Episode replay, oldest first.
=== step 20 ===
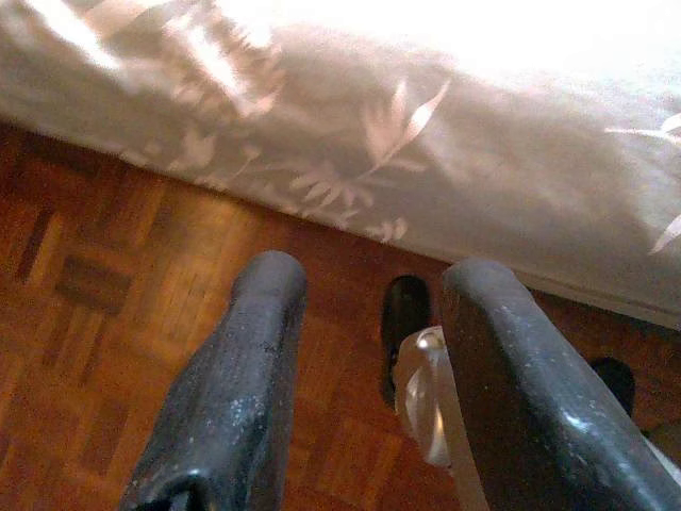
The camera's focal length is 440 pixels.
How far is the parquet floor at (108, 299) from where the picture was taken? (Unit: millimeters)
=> About 695 mm.
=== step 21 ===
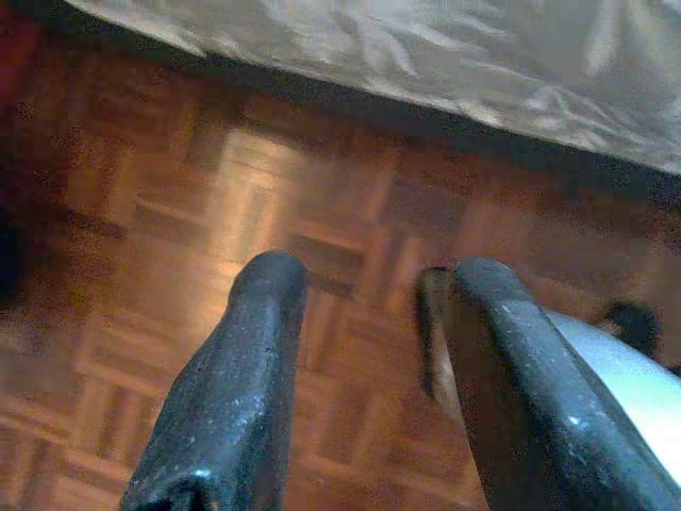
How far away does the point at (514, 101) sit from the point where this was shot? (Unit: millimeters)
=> About 393 mm.
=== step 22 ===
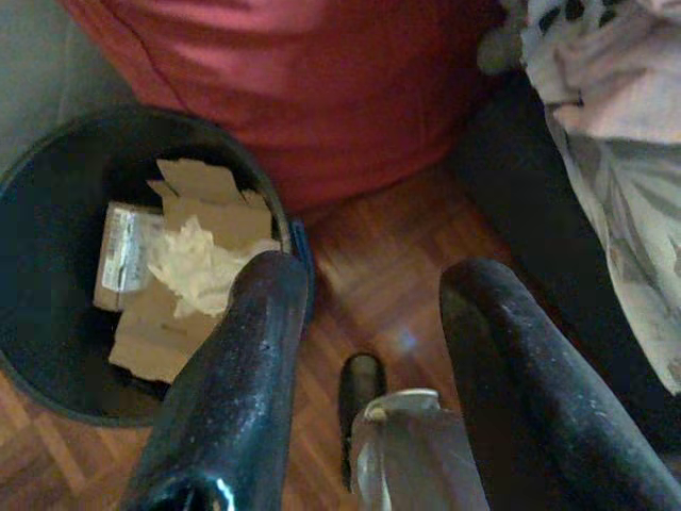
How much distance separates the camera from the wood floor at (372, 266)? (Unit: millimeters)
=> About 658 mm.
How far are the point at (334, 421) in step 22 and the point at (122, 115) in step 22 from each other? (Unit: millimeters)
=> About 484 mm.
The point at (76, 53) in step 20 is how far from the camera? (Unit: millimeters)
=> About 266 mm.
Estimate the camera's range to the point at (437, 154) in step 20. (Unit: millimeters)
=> About 253 mm.
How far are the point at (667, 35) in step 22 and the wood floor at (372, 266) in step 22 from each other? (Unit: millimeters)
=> About 466 mm.
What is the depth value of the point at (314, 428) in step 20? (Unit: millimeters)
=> About 675 mm.
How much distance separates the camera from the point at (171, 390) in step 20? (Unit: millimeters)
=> About 64 mm.
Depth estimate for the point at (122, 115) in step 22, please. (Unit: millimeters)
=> About 395 mm.
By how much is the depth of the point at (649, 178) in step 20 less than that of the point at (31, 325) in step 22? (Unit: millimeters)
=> 184 mm.
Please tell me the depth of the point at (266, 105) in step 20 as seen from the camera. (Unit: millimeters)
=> About 261 mm.
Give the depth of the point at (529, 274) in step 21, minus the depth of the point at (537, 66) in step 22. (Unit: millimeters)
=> 315 mm.
